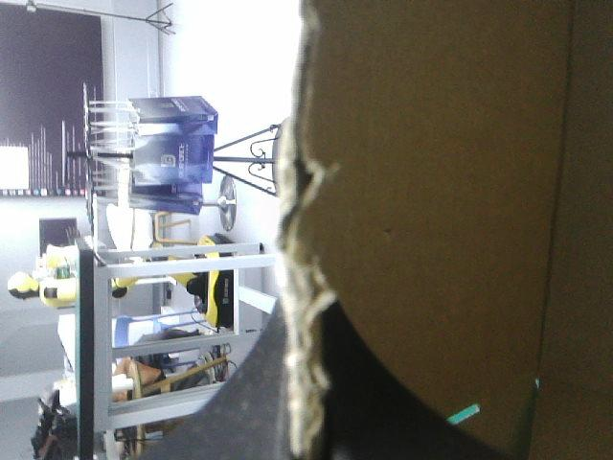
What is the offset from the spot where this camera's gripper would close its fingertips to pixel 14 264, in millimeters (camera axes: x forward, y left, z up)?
(4093, 2534, -476)

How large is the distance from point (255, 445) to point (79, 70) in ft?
15.834

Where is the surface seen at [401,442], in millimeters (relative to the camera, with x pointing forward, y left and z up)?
(61, -13, -30)

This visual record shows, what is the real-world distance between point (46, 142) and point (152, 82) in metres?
1.083

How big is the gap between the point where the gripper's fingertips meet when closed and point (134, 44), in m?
4.835

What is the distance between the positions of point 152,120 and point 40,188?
2329 mm

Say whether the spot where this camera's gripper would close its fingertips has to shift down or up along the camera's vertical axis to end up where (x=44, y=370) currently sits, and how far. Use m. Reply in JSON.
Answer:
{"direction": "down", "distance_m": 1.455}

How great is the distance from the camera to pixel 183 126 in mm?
2558

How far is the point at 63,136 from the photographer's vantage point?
429.4cm

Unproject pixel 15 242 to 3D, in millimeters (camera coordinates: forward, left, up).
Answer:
(4202, 2517, -321)

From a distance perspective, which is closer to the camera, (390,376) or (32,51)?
(390,376)

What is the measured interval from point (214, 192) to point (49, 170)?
64.34 inches

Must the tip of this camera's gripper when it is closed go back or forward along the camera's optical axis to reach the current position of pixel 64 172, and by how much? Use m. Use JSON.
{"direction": "forward", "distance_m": 4.211}

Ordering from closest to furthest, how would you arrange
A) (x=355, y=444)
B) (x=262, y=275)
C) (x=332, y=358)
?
(x=355, y=444) → (x=332, y=358) → (x=262, y=275)

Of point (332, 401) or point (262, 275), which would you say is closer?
point (332, 401)

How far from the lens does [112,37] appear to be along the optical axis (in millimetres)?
4346

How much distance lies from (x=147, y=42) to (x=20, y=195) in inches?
70.58

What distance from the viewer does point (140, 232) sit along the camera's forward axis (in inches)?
144.91

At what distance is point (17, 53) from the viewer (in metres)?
4.049

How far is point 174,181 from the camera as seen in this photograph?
102.60 inches

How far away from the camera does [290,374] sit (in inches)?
3.20

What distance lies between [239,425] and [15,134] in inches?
188.65

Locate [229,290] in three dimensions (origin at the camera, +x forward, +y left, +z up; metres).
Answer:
(3.498, 0.541, -0.624)

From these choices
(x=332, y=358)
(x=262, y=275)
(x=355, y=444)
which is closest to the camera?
(x=355, y=444)

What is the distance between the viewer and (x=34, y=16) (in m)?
4.062

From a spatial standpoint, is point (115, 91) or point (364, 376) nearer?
point (364, 376)

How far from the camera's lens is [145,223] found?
12.091 ft
